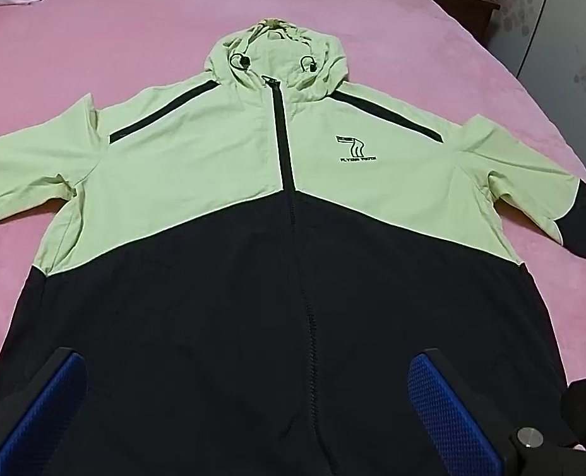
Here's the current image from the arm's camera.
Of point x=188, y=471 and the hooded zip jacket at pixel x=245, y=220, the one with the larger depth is the hooded zip jacket at pixel x=245, y=220.
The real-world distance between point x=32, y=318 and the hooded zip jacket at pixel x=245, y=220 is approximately 0.242 m.
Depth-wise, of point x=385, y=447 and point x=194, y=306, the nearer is point x=385, y=447.
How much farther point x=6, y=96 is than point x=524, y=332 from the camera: 0.225 m.
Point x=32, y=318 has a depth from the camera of 0.296 m.
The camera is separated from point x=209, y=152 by 0.489 m.
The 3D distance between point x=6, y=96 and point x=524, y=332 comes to 0.910 m.
